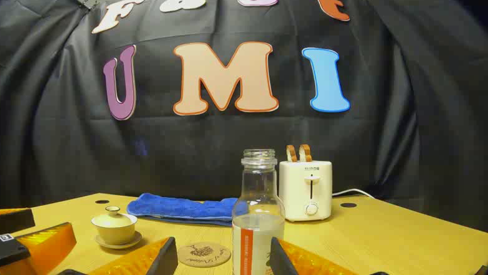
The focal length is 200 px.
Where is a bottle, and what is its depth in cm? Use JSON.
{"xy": [258, 219], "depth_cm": 19.9}
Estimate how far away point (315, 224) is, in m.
0.443
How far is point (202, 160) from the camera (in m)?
0.699
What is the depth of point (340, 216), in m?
0.483
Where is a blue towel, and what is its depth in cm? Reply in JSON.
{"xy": [164, 208], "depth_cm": 50.6}
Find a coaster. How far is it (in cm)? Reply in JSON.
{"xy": [203, 254], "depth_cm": 31.6}
